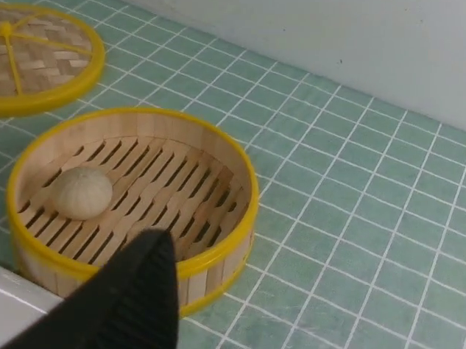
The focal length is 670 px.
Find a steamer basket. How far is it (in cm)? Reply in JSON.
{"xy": [177, 166], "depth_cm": 70.3}
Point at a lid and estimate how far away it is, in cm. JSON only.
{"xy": [3, 60], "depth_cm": 79.4}
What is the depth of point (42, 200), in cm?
62.7
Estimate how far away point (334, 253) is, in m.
0.68
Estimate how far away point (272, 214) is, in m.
0.71
